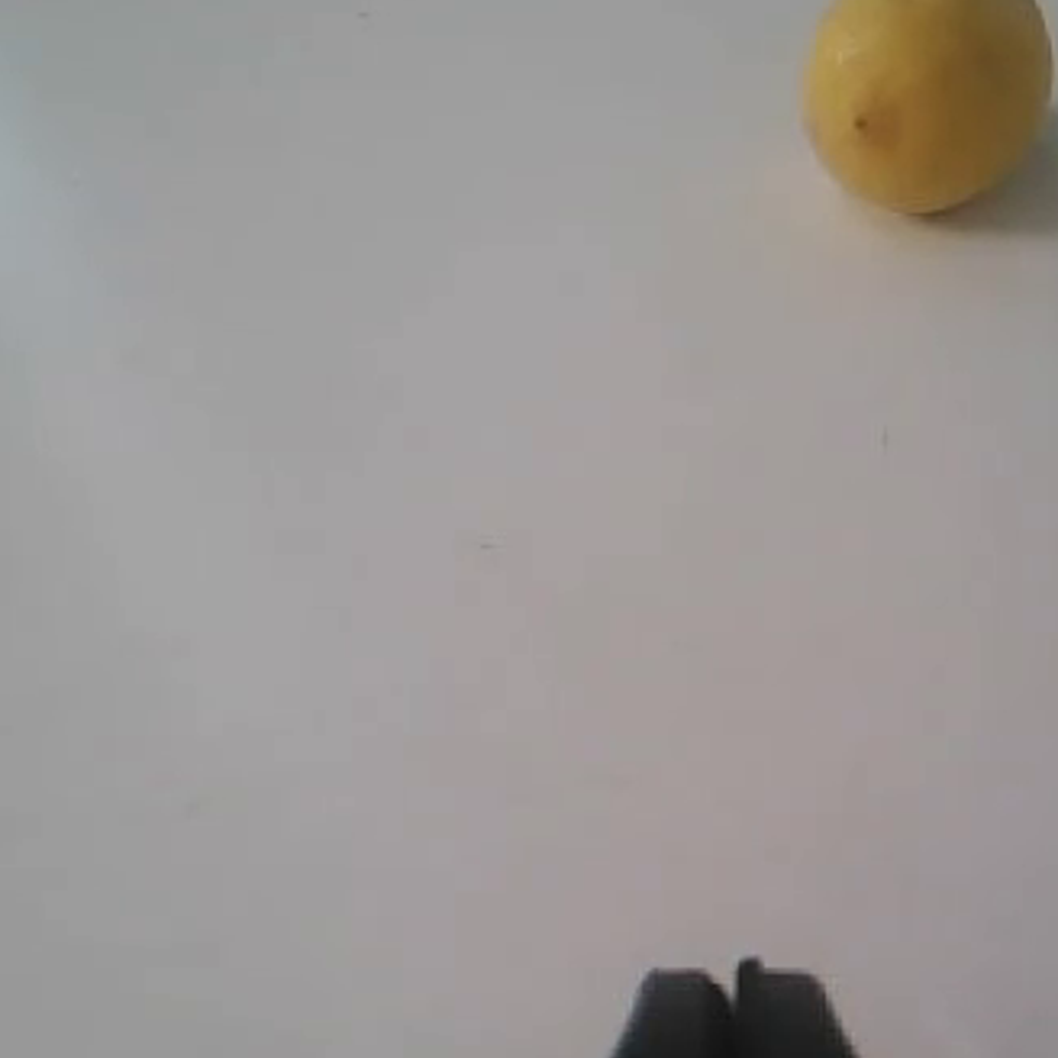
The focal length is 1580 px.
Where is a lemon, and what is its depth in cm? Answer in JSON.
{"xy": [930, 75], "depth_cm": 34.8}
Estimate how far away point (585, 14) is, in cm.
47.9
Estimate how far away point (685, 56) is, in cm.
45.8
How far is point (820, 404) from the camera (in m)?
0.348
